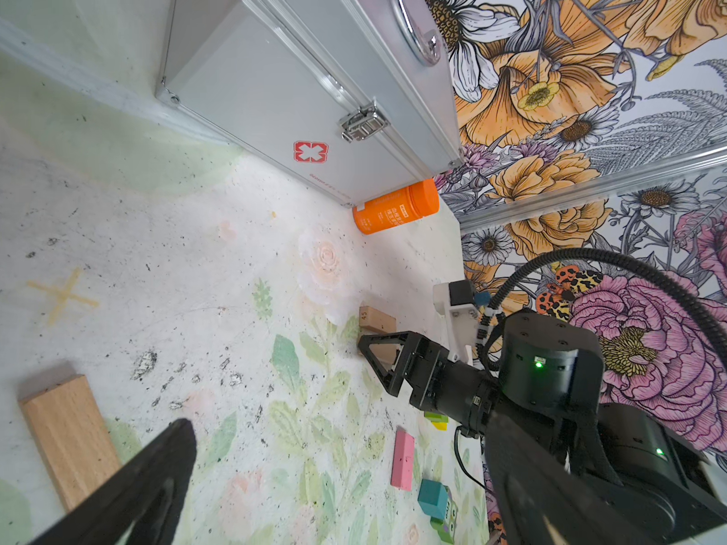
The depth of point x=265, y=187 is 30 cm.
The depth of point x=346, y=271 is 40 cm.
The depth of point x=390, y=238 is 52 cm.
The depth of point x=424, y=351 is 34 cm.
